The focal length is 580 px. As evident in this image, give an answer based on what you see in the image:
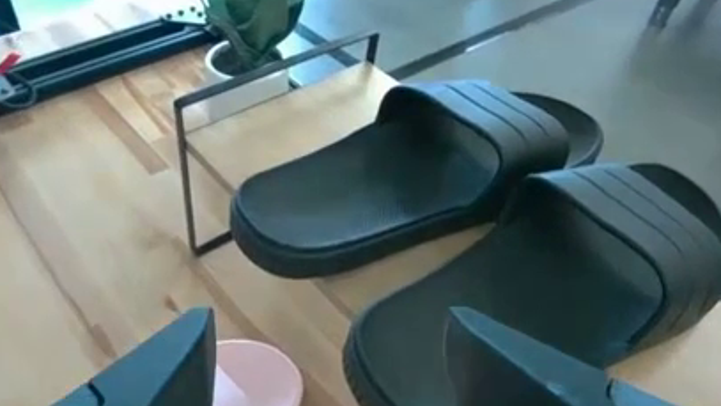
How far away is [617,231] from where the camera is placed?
0.318m

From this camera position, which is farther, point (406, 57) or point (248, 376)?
point (406, 57)

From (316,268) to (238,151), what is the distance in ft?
0.463

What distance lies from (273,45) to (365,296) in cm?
35.8

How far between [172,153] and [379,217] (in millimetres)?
371

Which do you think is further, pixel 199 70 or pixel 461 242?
pixel 199 70

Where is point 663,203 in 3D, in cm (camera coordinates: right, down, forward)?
(17.2, 0.1, 35.4)

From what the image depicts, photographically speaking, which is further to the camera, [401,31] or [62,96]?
[401,31]

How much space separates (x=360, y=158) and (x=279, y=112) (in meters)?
0.107

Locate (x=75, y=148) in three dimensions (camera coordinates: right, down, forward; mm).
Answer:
(-329, -64, 639)

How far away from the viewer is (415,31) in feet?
8.186

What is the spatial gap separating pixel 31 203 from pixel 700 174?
2.016 metres

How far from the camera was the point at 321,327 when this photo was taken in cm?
50.9

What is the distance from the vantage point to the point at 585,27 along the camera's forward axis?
2.652 metres

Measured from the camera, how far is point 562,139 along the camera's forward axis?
0.401 m

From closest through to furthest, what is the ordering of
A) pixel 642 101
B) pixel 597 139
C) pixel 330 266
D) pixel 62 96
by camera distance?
pixel 330 266 → pixel 597 139 → pixel 62 96 → pixel 642 101

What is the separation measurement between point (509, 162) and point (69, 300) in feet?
1.279

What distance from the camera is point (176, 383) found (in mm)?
73

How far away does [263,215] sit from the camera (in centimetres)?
34.8

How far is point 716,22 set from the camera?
2.785 metres

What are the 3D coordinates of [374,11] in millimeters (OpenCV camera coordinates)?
(51, -825, 2584)

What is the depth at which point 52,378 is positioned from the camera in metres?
0.437

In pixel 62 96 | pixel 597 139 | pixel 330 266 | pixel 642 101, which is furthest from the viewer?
pixel 642 101
